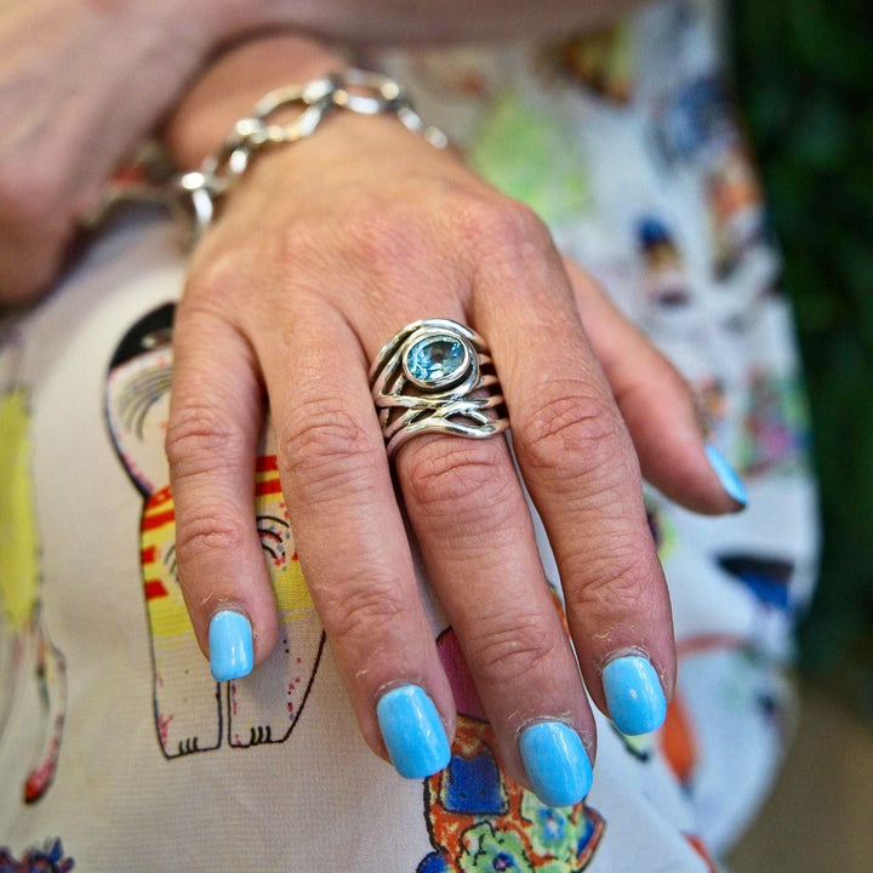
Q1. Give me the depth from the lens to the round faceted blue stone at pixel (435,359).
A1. 213 mm

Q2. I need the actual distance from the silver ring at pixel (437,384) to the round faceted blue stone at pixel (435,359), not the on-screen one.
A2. 5 mm

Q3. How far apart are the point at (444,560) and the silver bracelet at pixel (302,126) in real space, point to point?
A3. 107 mm

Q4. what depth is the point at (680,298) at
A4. 342 mm

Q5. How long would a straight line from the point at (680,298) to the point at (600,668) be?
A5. 164 mm

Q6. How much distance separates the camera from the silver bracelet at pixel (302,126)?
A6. 266 mm

